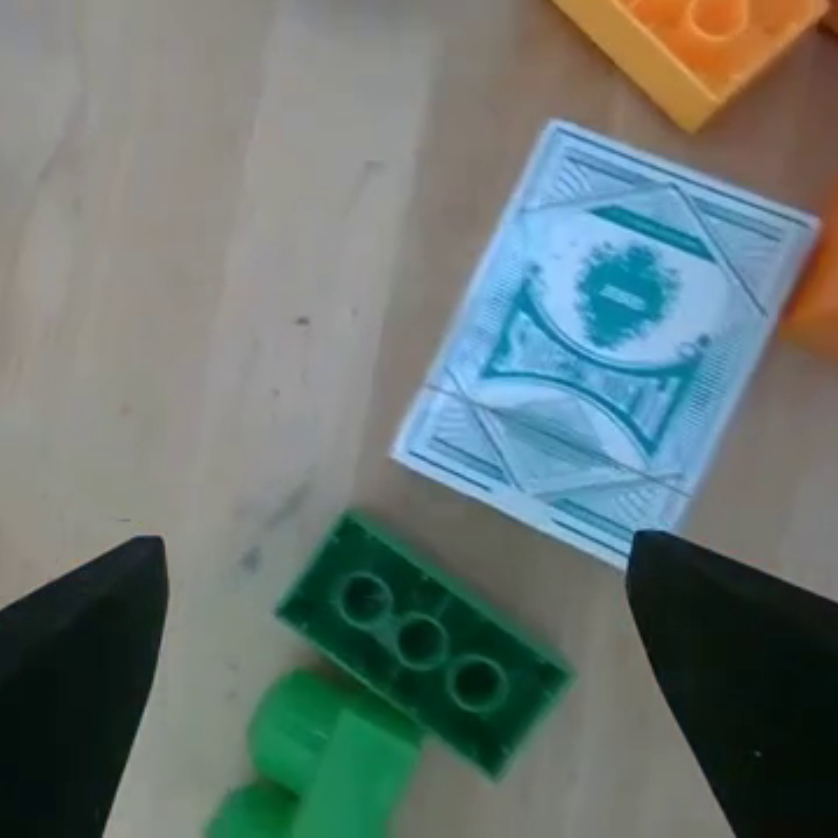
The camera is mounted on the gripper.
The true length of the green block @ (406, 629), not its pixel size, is 63 mm.
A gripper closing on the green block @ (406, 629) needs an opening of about 32 mm.
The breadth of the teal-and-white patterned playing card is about 65 mm.
